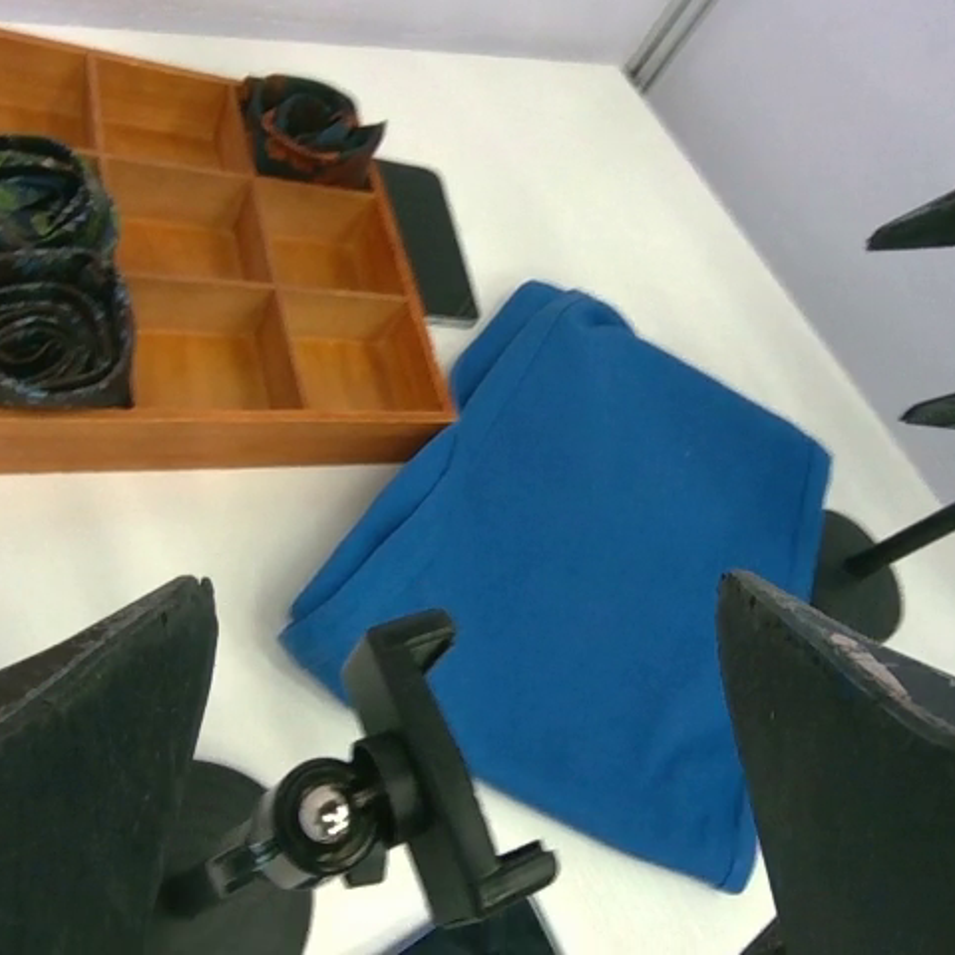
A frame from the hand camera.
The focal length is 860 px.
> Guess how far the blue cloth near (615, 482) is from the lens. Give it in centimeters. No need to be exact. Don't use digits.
fifty-four centimetres
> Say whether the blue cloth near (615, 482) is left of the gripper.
no
